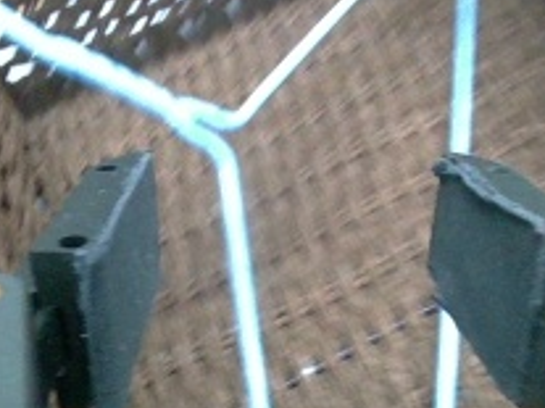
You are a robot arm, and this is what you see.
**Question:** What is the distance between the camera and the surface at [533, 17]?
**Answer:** Roughly 272 mm

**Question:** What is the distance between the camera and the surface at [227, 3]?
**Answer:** Roughly 293 mm

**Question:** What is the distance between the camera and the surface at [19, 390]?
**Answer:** Roughly 59 mm

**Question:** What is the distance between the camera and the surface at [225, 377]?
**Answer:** Roughly 205 mm

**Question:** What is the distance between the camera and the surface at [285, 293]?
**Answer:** Roughly 219 mm

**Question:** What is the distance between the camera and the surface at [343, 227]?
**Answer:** Roughly 230 mm

